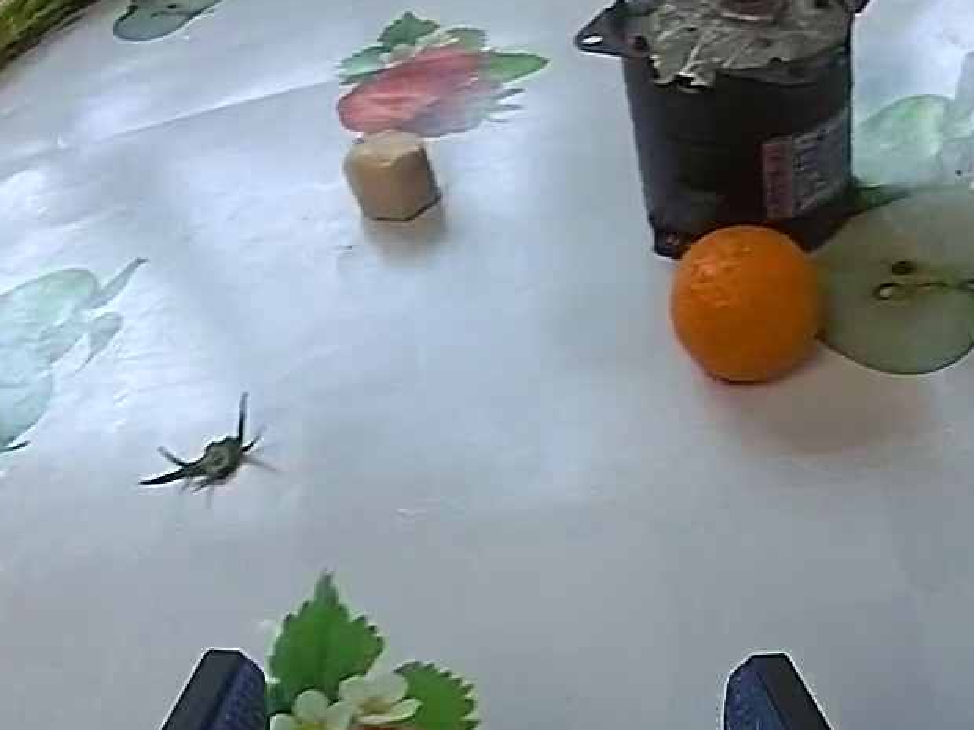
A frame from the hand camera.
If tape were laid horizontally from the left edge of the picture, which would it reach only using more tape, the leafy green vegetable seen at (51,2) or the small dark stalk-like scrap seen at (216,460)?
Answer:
The small dark stalk-like scrap
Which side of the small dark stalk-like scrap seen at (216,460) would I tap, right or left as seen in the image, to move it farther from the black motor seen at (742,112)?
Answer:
Right
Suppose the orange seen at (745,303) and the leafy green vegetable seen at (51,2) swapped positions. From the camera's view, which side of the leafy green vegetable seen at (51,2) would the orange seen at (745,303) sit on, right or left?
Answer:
Left
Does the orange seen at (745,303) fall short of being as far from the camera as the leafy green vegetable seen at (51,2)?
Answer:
Yes
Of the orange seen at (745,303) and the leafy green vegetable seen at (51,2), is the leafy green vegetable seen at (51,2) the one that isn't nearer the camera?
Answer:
Yes
